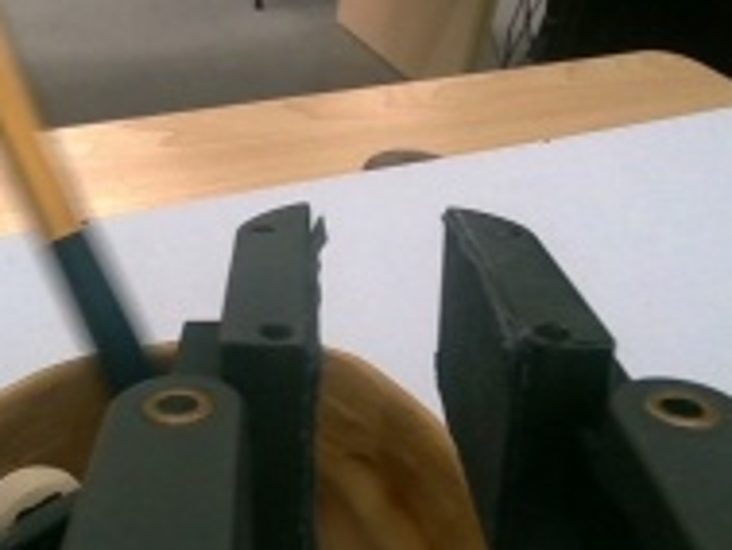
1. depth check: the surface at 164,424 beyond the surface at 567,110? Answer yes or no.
No
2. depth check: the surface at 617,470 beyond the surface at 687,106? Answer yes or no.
No
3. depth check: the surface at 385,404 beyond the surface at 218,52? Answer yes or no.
No
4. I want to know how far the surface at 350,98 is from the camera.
0.418 meters
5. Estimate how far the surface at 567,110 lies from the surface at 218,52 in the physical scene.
1.730 meters
